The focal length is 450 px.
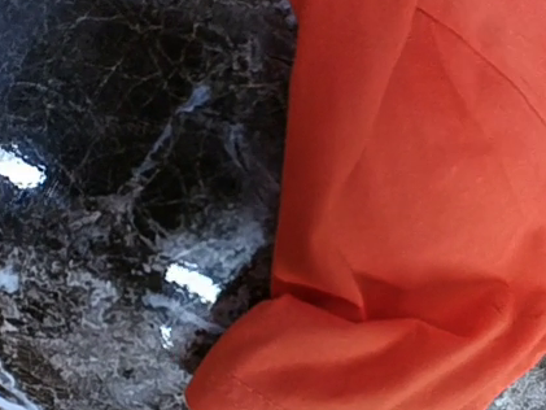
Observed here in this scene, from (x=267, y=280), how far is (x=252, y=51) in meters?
0.064

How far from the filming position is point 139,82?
0.324ft

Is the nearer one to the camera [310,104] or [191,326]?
[310,104]

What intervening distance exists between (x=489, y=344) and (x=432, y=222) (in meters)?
0.049

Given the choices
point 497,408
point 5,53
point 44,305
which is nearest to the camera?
point 5,53

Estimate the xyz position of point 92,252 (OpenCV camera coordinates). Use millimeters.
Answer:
(-47, 12, 110)

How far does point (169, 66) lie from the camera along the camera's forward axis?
0.099 m

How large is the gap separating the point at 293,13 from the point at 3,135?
77mm

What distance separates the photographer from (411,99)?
11.3cm

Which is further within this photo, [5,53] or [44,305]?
[44,305]

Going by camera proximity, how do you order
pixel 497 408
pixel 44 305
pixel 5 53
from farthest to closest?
1. pixel 497 408
2. pixel 44 305
3. pixel 5 53

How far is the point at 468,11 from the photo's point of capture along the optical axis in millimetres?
108

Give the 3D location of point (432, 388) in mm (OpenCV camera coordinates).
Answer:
(51, 59, 128)

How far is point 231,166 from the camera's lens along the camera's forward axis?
112 millimetres

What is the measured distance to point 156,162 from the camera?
0.350 ft

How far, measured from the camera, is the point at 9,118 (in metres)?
0.093

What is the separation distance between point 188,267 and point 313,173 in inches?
1.70

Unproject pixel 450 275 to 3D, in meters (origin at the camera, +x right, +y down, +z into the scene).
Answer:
(0.059, 0.023, 0.139)

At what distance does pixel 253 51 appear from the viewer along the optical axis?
0.337ft

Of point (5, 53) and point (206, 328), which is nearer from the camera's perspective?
point (5, 53)

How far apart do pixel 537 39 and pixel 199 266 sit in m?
0.125

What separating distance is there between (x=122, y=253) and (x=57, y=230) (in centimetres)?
1.8

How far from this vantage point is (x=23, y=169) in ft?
0.322
